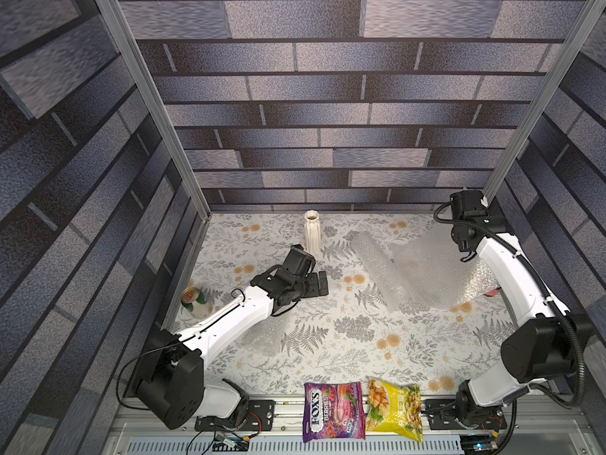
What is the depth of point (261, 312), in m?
0.557
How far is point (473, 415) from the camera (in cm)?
69.3
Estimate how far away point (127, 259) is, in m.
0.790
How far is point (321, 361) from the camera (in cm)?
84.9
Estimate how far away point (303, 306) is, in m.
0.959
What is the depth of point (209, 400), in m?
0.544
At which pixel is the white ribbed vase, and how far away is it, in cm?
(313, 234), 101.4 cm
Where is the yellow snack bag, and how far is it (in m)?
(392, 408), 0.736 m
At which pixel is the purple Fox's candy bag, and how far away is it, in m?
(332, 409), 0.739 m
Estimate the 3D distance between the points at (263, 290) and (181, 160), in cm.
71.9
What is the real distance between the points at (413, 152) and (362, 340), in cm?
69.8
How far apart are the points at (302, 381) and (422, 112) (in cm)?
92.4
